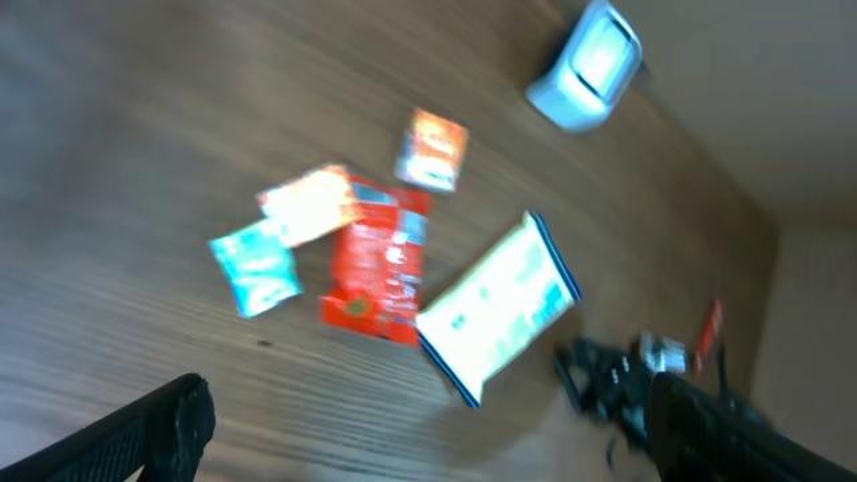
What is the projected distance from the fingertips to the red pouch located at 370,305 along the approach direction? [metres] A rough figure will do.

0.27 metres

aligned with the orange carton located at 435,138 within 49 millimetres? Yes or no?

Yes

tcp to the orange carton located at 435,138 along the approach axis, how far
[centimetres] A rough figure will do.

38 centimetres

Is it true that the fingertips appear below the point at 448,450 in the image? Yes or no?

No

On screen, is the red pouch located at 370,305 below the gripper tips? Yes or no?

No

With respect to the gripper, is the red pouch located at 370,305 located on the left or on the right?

Left

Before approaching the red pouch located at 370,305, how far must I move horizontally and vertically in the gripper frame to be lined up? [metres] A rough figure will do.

Left by 0.06 metres / down by 0.16 metres

